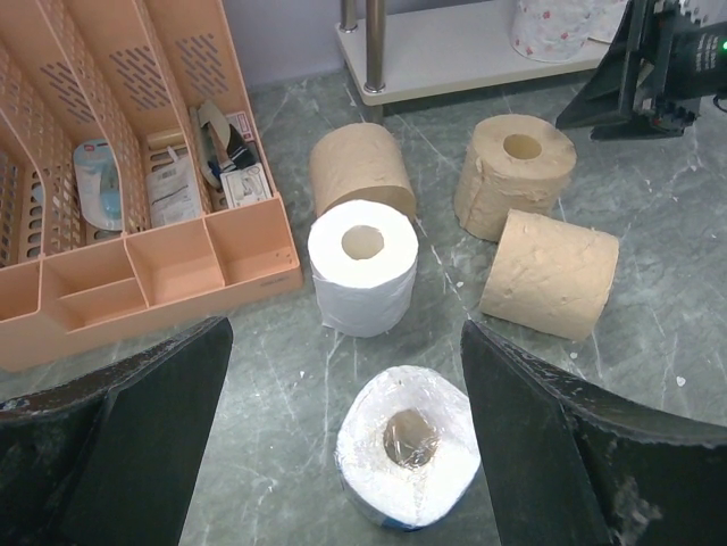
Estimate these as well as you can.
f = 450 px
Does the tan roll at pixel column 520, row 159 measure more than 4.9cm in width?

yes

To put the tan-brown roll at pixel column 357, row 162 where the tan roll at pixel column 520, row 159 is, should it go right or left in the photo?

right

